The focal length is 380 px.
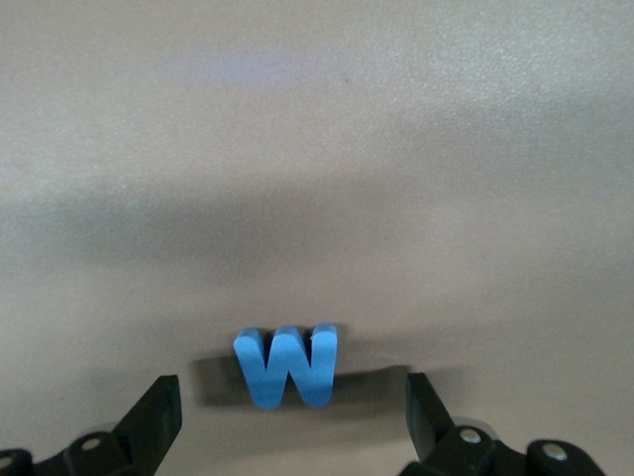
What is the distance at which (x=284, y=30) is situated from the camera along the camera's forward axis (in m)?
0.13

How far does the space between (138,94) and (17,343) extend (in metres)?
0.11

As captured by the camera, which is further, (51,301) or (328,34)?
(51,301)

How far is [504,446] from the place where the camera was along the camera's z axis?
0.350ft

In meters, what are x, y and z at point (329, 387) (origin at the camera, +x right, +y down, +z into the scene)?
(0.004, 0.056, 0.145)

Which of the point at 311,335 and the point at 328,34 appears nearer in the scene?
the point at 328,34

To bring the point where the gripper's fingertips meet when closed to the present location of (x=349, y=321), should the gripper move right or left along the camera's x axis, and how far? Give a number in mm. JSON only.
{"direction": "right", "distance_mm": 22}

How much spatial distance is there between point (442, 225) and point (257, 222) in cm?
6.7

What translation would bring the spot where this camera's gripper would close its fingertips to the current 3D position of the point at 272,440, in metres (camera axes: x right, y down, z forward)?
(-0.009, 0.025, -0.004)

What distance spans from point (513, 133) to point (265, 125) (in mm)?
86

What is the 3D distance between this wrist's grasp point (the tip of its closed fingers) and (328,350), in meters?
0.03

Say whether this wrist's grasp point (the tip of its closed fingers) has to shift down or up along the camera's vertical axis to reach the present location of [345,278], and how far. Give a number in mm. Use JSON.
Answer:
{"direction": "up", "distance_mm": 45}

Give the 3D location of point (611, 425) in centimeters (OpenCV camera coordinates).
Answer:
(11.8, 7.5, 15.4)

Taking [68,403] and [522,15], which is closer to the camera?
[522,15]

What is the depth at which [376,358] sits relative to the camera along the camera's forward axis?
5.93 inches

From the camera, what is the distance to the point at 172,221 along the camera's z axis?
0.14 metres

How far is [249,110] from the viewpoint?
13.3 cm

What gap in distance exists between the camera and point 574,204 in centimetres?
13.6

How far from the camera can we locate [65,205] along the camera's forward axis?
0.14 meters

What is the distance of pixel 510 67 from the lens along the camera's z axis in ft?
0.42

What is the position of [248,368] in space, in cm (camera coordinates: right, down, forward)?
(-2.7, 4.9, 14.5)

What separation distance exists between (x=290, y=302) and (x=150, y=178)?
0.07 m

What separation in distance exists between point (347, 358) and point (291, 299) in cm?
3.2

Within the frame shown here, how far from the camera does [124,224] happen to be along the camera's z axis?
0.14 m

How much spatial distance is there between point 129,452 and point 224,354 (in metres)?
0.05
